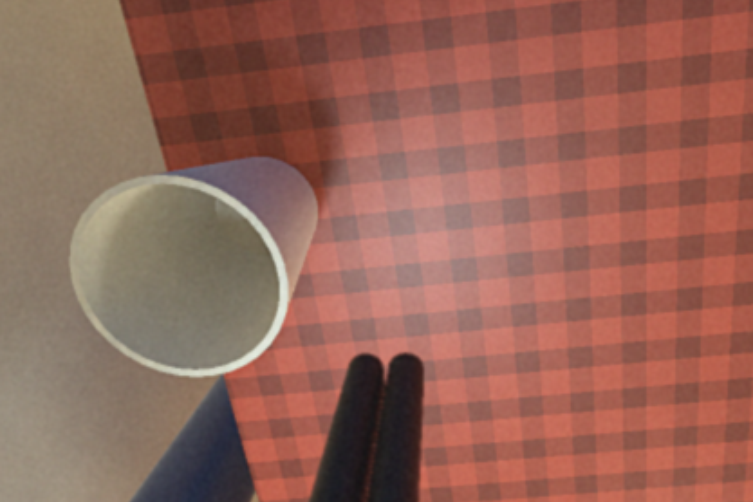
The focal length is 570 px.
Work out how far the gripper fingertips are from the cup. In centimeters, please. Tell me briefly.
About 20.9 cm from the cup.
